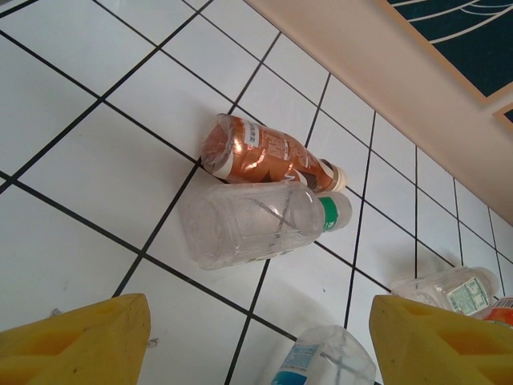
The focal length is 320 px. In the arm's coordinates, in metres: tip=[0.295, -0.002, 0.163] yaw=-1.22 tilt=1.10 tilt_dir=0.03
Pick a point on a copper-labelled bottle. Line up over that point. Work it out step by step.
Copper-labelled bottle: pixel (264, 156)
Where the gripper would land: (135, 350)
Error right in the image: about 0.063 m
Error up in the image: about 0.144 m
Image right, in the arm's axes = (cos(yaw), sin(yaw)) = (cos(-1.22), sin(-1.22)) = (0.344, -0.939)
Image up, in the arm's axes = (-sin(yaw), cos(yaw)) = (0.939, 0.344)
Move = error right * image right + error up * image up = 0.063 * (0.344, -0.939) + 0.144 * (0.939, 0.344) = (0.157, -0.010) m
Target = tip + move = (0.295, -0.002) + (0.157, -0.010) = (0.452, -0.012) m
Distance to move = sqrt(0.157^2 + (-0.010)^2) = 0.157 m
Already lined up (within 0.02 m)? 0.157 >= 0.02, so no
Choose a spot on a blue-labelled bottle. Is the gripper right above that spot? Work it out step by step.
Blue-labelled bottle: pixel (329, 365)
Where the gripper would land: (135, 350)
Error right in the image: about 0.112 m
Error up in the image: about -0.008 m
Image right, in the arm's axes = (cos(yaw), sin(yaw)) = (cos(-1.22), sin(-1.22)) = (0.344, -0.939)
Image up, in the arm's axes = (-sin(yaw), cos(yaw)) = (0.939, 0.344)
Move = error right * image right + error up * image up = 0.112 * (0.344, -0.939) + (-0.008) * (0.939, 0.344) = (0.031, -0.108) m
Target = tip + move = (0.295, -0.002) + (0.031, -0.108) = (0.326, -0.110) m
Distance to move = sqrt(0.031^2 + (-0.108)^2) = 0.112 m
Lined up (within 0.02 m)? 0.112 >= 0.02, so no
